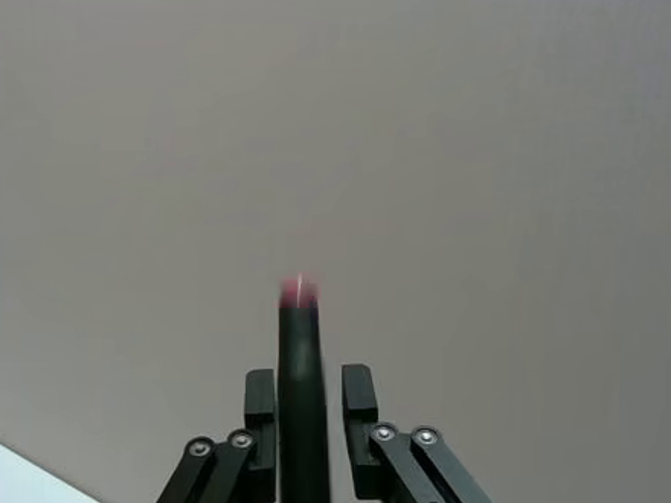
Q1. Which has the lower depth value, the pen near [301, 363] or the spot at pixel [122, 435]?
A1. The pen near [301, 363]

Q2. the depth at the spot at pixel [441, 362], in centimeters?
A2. 31.1cm

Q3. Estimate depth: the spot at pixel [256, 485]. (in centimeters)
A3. 13.7cm

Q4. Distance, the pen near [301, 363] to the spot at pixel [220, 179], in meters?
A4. 0.227m

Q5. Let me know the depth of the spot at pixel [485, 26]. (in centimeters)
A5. 29.1cm

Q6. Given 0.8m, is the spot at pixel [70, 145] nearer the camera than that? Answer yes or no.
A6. Yes

